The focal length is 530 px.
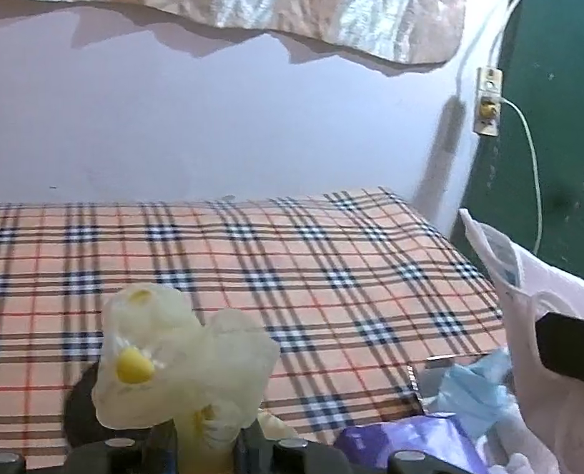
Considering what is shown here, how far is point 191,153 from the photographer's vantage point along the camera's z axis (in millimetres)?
1089

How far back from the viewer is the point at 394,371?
487 mm

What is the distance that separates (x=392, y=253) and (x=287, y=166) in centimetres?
53.7

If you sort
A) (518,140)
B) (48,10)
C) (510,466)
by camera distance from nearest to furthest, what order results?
(510,466), (48,10), (518,140)

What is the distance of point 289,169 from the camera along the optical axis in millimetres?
1174

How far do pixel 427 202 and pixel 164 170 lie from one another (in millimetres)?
663

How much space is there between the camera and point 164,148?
106.4 cm

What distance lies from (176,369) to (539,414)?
0.129 m

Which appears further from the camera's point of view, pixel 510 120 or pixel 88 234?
pixel 510 120

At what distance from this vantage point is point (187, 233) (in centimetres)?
62.3

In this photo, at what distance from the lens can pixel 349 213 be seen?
76.5 centimetres

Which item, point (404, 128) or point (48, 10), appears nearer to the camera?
point (48, 10)

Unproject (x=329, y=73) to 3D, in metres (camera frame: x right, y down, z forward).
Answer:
(0.087, -0.345, 1.097)

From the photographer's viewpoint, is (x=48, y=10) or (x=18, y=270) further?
(x=48, y=10)

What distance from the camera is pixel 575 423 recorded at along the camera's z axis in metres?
0.152

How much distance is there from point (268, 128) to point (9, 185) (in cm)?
55.2

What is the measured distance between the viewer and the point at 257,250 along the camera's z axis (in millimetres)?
624

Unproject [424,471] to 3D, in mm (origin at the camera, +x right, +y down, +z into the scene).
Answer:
(25, 41, 88)

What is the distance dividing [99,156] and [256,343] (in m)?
1.001

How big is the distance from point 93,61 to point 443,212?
92.4cm

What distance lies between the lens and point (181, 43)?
0.974 meters

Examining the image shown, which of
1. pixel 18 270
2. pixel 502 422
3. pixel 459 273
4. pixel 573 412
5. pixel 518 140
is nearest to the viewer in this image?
pixel 573 412

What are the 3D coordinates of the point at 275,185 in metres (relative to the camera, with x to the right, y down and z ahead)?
(-0.035, -0.115, 1.183)
